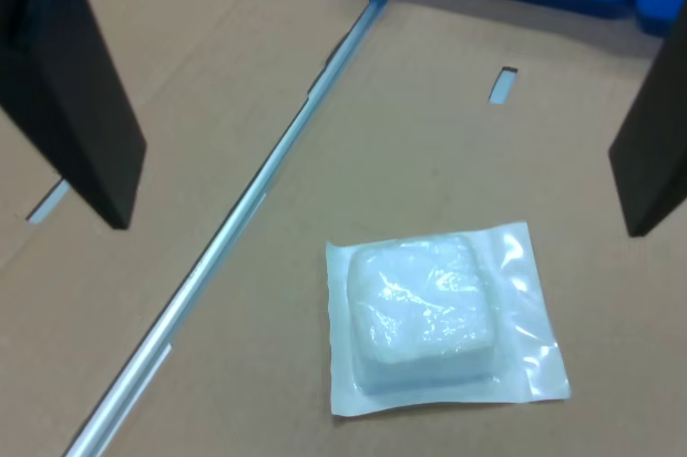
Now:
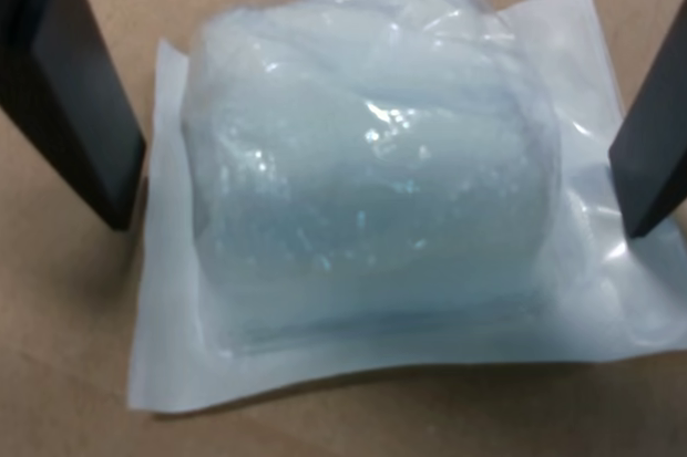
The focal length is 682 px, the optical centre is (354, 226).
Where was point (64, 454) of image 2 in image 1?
[308, 432]
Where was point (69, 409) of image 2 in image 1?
[307, 415]
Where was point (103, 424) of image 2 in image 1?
[321, 421]
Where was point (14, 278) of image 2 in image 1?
[275, 358]
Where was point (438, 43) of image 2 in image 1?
[453, 274]
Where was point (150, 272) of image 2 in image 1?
[333, 358]
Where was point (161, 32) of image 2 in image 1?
[322, 230]
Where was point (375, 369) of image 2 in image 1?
[427, 402]
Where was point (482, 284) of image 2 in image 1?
[470, 371]
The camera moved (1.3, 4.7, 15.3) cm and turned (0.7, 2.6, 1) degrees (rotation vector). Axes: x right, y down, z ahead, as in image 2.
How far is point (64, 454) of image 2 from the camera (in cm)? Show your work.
Same point in image 1: (308, 432)
Lens distortion: small
With the camera's turn undone = (308, 432) rotated by (-0.7, -2.6, -1) degrees = (280, 443)
Parallax in x = 280 - 64 = 216 px
Pixels from centre = 280 - 354 = -74 px
Depth = (focal length × move right - pixels from centre × move ahead) / parallax = (682 × 1.3 - (-74) × 15.3) / 216 = (886.6 - (-1132.2)) / 216 = 2018.8 / 216 = 9.3 cm
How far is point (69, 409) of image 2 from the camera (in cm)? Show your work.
Same point in image 1: (307, 415)
Lens distortion: small
With the camera's turn undone = (307, 415) rotated by (-0.7, -2.6, -1) degrees = (279, 426)
Parallax in x = 279 - 69 = 210 px
Pixels from centre = 279 - 354 = -75 px
Depth = (focal length × move right - pixels from centre × move ahead) / parallax = (682 × 1.3 - (-75) × 15.3) / 210 = (886.6 - (-1147.5)) / 210 = 2034.1 / 210 = 9.7 cm
